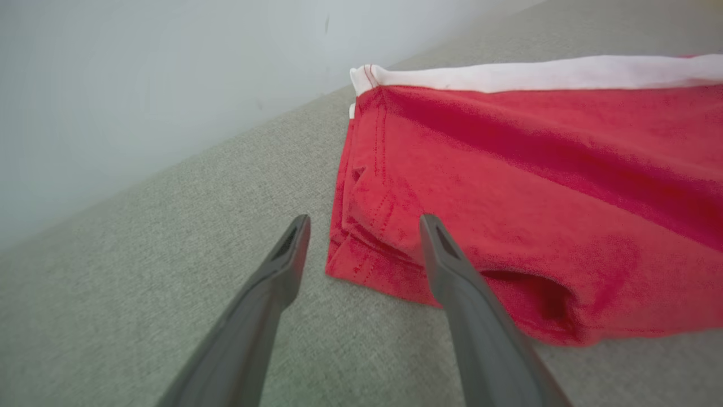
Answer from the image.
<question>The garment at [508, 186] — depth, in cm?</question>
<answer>13.0 centimeters</answer>
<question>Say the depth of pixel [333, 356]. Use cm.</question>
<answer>10.0 centimeters</answer>
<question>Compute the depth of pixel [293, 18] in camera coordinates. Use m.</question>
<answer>0.319 meters</answer>
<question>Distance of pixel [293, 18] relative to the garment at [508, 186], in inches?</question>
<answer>12.4 inches</answer>
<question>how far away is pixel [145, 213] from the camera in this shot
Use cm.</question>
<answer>16.5 centimeters</answer>
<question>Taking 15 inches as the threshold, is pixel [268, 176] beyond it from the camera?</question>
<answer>No</answer>
